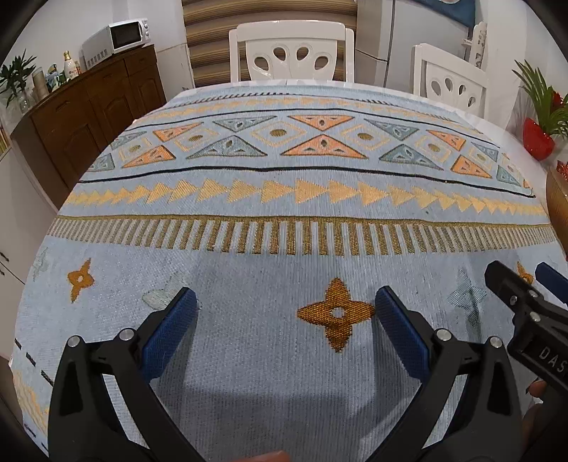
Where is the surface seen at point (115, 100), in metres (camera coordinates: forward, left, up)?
(0.839, 0.995, 0.754)

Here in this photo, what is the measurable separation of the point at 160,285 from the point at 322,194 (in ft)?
0.446

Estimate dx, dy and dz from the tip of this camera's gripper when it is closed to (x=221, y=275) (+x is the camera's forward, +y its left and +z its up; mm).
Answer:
(-2, 38, 5)

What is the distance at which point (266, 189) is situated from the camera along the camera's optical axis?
17.5 cm

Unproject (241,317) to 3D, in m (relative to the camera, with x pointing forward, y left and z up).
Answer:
(0.113, 0.024, -0.050)

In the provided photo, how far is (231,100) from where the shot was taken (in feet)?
0.992

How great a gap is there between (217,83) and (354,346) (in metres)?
1.909

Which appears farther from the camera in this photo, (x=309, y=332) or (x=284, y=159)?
(x=284, y=159)

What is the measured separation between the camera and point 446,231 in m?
0.144

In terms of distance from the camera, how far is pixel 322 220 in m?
0.154

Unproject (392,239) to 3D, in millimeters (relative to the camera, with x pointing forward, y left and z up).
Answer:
(142, -77, -8)

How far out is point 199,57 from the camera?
1.247 m

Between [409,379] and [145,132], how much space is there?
0.406 metres

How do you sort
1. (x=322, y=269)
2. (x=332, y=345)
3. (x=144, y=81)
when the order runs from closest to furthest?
(x=332, y=345)
(x=322, y=269)
(x=144, y=81)

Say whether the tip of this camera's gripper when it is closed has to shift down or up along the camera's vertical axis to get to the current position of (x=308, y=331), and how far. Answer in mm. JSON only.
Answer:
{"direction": "down", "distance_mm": 21}

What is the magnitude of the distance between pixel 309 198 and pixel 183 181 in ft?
0.380

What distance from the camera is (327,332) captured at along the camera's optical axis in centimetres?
10.7

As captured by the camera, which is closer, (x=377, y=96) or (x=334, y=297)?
(x=334, y=297)

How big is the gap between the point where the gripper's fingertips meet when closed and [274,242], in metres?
0.029

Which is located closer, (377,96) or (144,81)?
(377,96)

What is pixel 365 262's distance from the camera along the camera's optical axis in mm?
132

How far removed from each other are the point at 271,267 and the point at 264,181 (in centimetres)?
8.1

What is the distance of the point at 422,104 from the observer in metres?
0.359

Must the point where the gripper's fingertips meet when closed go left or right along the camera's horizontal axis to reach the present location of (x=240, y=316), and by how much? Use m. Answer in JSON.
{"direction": "left", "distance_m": 0.024}

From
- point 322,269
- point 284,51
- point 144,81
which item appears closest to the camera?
point 322,269

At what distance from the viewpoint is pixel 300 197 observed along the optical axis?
168mm

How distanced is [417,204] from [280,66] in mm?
583
